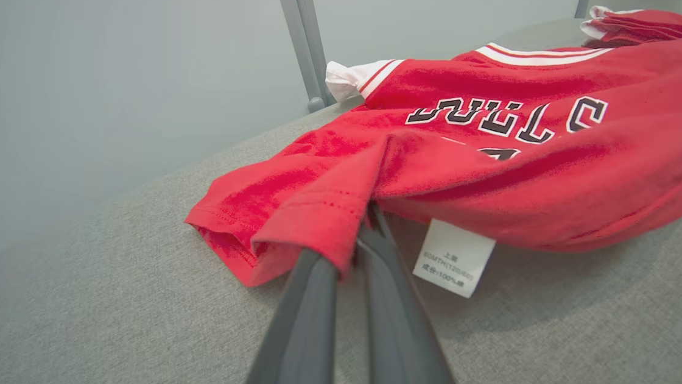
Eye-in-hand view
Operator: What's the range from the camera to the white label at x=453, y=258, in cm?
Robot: The depth is 12.7 cm.
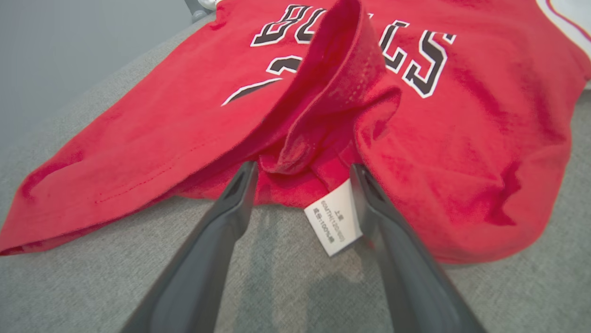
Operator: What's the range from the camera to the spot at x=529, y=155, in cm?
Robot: The depth is 11.2 cm.
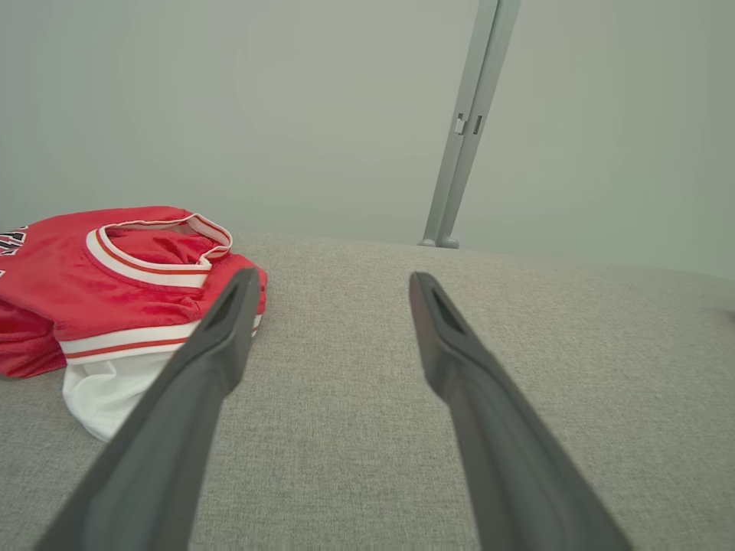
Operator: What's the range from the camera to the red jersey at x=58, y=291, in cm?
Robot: The depth is 21.1 cm.
